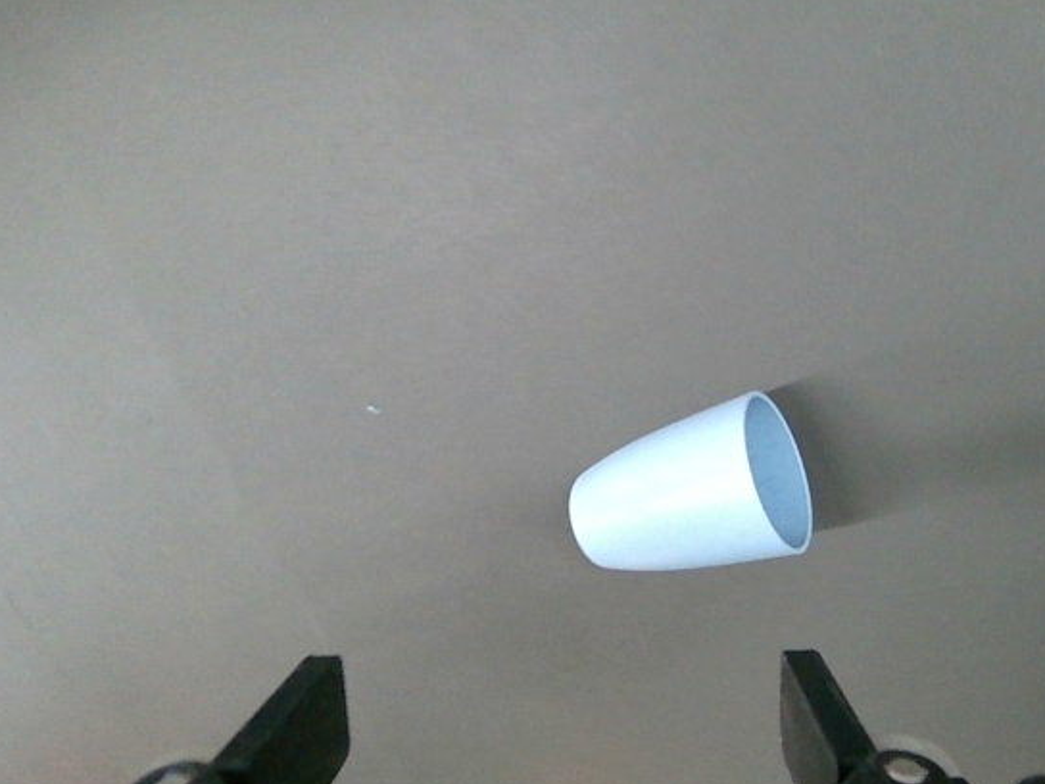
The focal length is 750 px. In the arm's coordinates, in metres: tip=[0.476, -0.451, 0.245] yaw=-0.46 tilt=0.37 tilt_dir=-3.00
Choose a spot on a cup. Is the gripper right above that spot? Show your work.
Cup: pixel (707, 492)
Going straight down, the gripper lands at: (711, 448)
Offset right in the picture ≈ -0.001 m
Offset up in the picture ≈ -0.019 m
Picture right, in the arm's axes = (cos(yaw), sin(yaw)) = (cos(-0.46), sin(-0.46)) = (0.896, -0.444)
Picture up, in the arm's axes = (-sin(yaw), cos(yaw)) = (0.444, 0.896)
Move = offset right × picture right + offset up × picture up = -0.001 × (0.896, -0.444) + (-0.019) × (0.444, 0.896) = (-0.009, -0.017) m
Goal = tip + move = (0.476, -0.451) + (-0.009, -0.017) = (0.467, -0.468) m
Length of the move = √((-0.009)² + (-0.017)²) = 0.019 m
Lined up (within 0.02 m)? 0.019 < 0.02, so yes
